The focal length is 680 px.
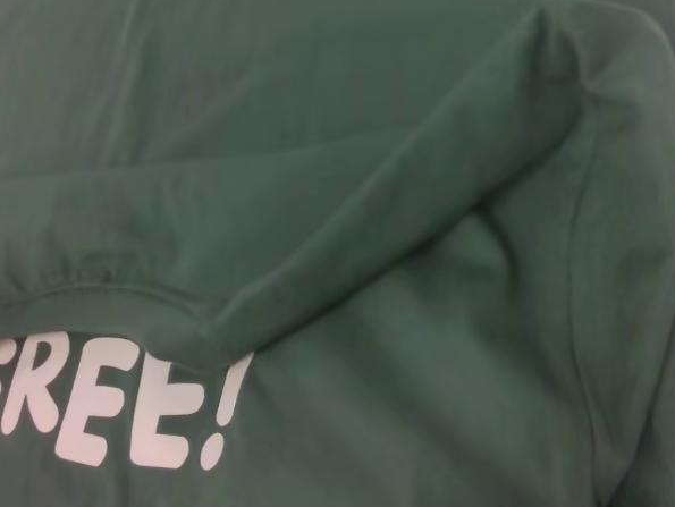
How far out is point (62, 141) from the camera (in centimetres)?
37.3

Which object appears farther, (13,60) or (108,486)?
(13,60)

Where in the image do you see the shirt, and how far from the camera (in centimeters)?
(322,92), 30.2 centimeters

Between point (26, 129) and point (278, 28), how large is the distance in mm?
162

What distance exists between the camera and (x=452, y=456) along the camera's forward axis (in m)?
0.220

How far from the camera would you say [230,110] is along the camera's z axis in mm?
324

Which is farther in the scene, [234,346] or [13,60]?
[13,60]

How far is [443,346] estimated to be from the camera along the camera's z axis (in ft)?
0.769

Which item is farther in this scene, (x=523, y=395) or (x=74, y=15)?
(x=74, y=15)

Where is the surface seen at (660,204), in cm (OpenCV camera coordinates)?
(10.2, -1.5, 21.7)

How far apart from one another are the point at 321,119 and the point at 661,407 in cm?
17.4

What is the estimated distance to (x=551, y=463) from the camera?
20.6 centimetres

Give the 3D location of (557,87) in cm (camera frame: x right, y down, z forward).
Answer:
(7.1, -5.3, 22.1)

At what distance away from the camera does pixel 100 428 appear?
288 mm

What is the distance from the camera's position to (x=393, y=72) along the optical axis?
0.949ft

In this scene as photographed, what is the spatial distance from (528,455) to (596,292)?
0.182 ft

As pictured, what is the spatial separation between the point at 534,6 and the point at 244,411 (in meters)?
0.193

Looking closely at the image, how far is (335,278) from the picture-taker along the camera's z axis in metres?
0.263
